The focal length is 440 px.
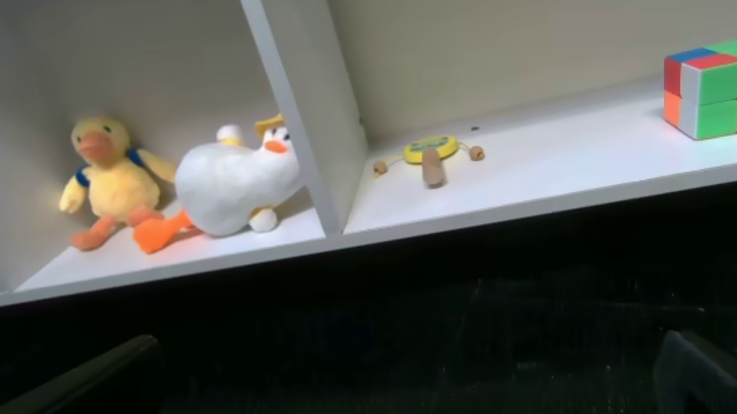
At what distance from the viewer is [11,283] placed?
1.309ft

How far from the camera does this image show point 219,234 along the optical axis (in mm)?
372

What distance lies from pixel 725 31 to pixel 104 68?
61.2 cm

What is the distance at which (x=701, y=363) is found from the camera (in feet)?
0.252

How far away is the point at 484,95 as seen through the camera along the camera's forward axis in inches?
18.39

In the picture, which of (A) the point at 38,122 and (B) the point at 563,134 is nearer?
(B) the point at 563,134

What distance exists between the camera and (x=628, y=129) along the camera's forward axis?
0.349 meters

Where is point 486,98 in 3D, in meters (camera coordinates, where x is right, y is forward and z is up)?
(0.125, 0.469, 0.115)

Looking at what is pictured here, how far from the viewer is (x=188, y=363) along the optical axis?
378 millimetres

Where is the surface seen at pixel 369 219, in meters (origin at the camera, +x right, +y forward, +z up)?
(0.001, 0.333, -0.010)

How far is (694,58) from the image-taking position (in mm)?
302

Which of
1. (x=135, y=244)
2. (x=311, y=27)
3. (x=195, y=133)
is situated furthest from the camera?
(x=195, y=133)

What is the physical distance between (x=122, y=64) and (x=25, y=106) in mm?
102

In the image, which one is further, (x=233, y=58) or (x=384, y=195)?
(x=233, y=58)

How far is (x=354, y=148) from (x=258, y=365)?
0.679 feet

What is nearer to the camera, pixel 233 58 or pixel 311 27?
pixel 311 27

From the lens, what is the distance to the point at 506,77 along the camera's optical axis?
45.7 centimetres

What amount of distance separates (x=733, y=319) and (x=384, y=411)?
0.754 ft

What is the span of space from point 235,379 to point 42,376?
216mm

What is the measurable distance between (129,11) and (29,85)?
0.438ft

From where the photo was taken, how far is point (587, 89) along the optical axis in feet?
1.480

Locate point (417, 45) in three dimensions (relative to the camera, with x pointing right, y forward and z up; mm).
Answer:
(49, 448, 163)

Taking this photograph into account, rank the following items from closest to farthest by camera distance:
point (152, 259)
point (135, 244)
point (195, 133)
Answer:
point (152, 259) → point (135, 244) → point (195, 133)
